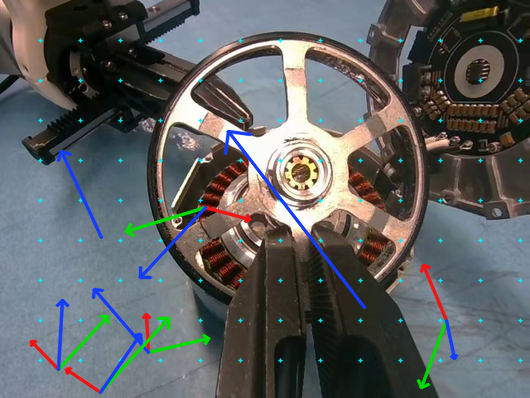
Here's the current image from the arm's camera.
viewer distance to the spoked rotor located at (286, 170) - 94 mm.
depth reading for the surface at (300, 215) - 95 mm.
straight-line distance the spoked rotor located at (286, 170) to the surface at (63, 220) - 137 mm.
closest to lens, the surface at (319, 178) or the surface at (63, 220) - The surface at (319, 178).
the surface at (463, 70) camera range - 118 mm.
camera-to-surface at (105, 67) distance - 155 mm.
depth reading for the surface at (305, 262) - 89 mm.
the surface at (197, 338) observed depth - 134 mm.
